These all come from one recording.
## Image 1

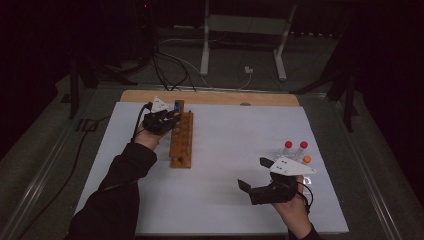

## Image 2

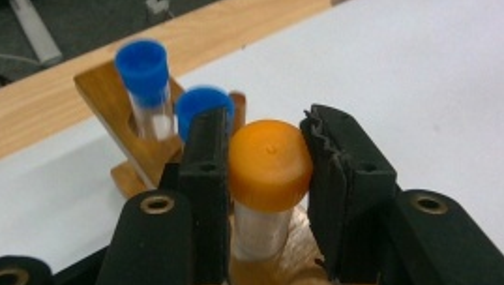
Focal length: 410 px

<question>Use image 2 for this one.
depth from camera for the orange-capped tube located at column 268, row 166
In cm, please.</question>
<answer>The estimated depth of the orange-capped tube located at column 268, row 166 from the camera is 8.3 centimetres.</answer>
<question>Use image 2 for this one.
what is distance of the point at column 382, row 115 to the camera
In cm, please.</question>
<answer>The distance between the lens and the point at column 382, row 115 is 28.3 centimetres.</answer>
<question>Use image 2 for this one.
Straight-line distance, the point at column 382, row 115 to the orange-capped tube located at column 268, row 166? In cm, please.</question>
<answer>Taking depth into account, the point at column 382, row 115 and the orange-capped tube located at column 268, row 166 are 21.9 centimetres apart.</answer>
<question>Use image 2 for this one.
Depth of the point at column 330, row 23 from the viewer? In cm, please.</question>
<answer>In camera coordinates, the point at column 330, row 23 has a depth of 35.2 centimetres.</answer>
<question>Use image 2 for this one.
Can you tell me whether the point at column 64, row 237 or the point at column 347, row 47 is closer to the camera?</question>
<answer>Of the two, the point at column 64, row 237 and the point at column 347, row 47, the one nearest the camera is the point at column 64, row 237.</answer>
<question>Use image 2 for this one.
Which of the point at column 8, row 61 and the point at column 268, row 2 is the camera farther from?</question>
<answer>In terms of distance to the camera, between the point at column 8, row 61 and the point at column 268, row 2 the larger belongs to the point at column 8, row 61.</answer>
